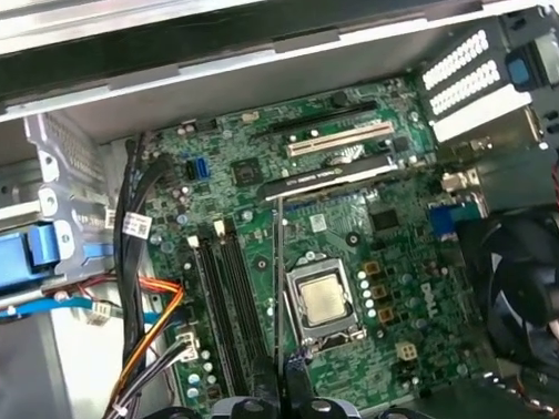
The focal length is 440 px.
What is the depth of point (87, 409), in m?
0.330
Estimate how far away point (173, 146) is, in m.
0.344
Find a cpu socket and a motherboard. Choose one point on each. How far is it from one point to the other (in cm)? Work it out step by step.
Cpu socket: pixel (324, 318), depth ≈ 32.9 cm
Motherboard: pixel (378, 318), depth ≈ 33.4 cm
Gap across the image ≈ 4.2 cm
Depth gap = 33.4 - 32.9 = 0.5 cm
Straight-line distance = sqrt(gap across the image^2 + depth gap^2) = sqrt(4.2^2 + 0.5^2) = 4.2 cm
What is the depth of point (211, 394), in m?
0.317
